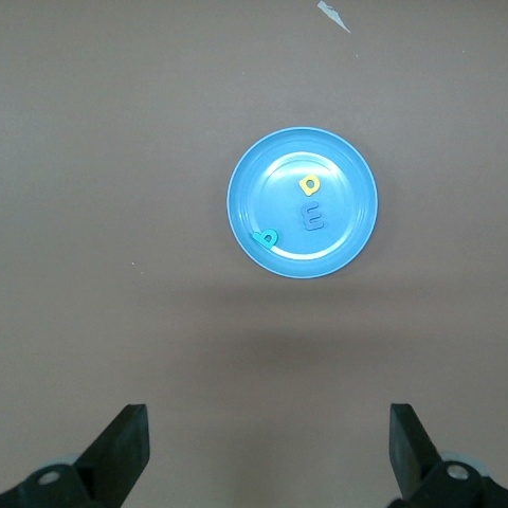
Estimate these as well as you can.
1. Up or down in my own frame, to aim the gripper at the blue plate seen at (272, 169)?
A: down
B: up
B: up
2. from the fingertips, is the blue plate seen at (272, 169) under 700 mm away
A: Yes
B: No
A: Yes
